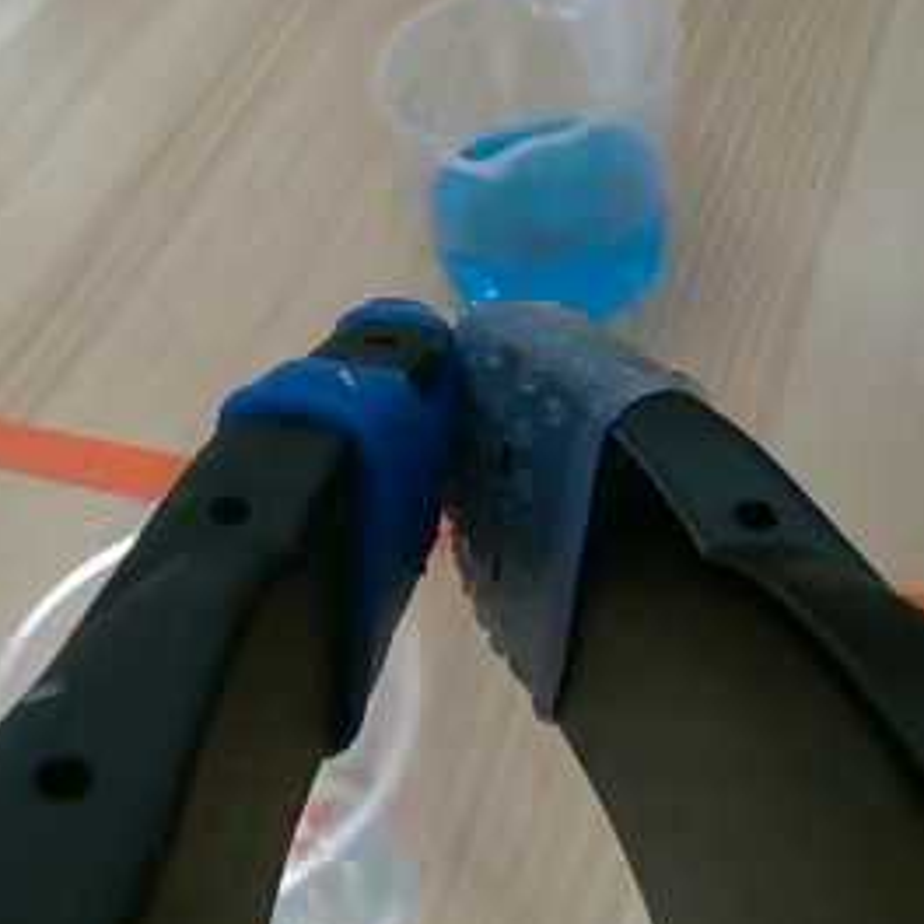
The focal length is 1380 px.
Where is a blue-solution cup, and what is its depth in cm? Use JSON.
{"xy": [530, 85], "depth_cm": 46.2}
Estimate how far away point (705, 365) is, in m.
0.422
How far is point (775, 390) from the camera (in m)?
0.409
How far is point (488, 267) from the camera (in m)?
0.428
